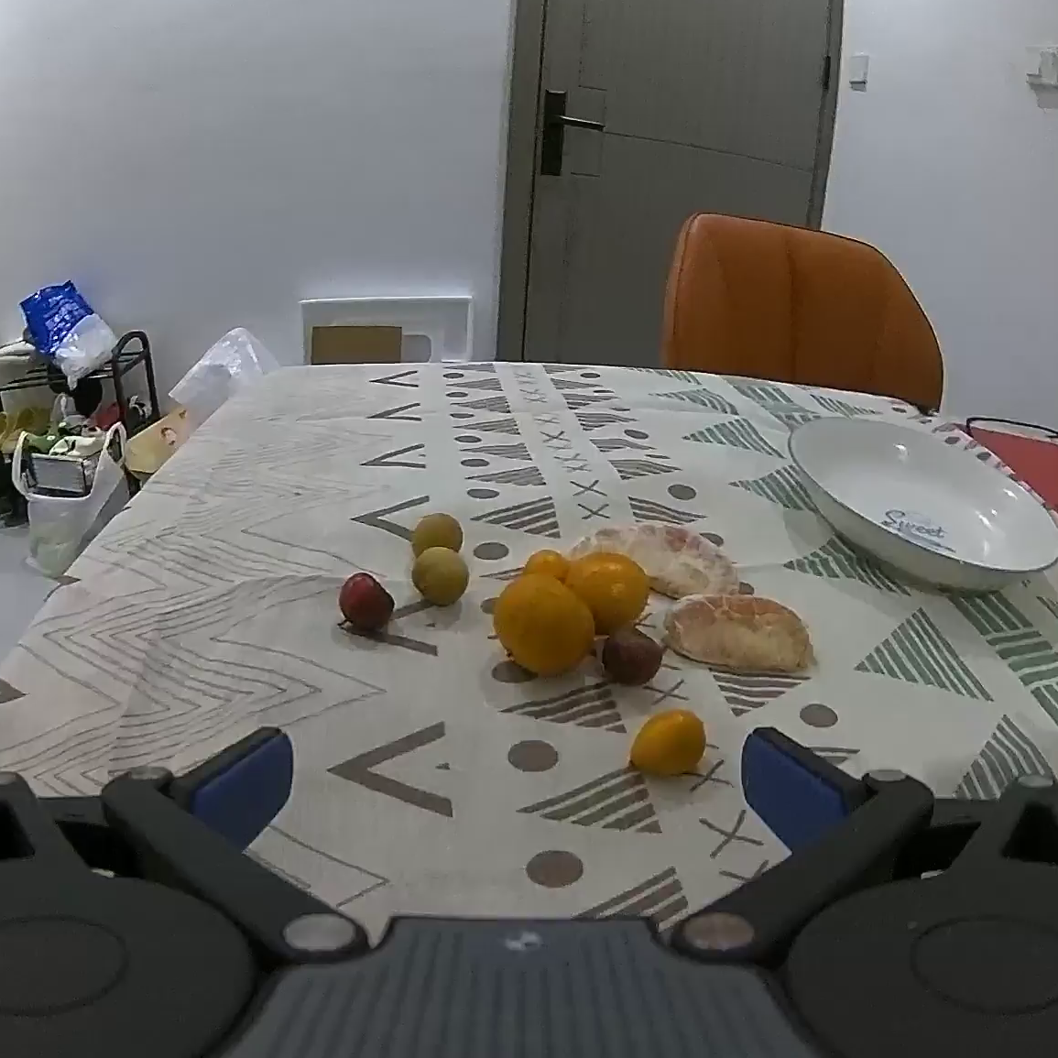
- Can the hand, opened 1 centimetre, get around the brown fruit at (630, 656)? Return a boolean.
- false
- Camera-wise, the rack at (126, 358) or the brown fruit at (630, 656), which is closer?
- the brown fruit
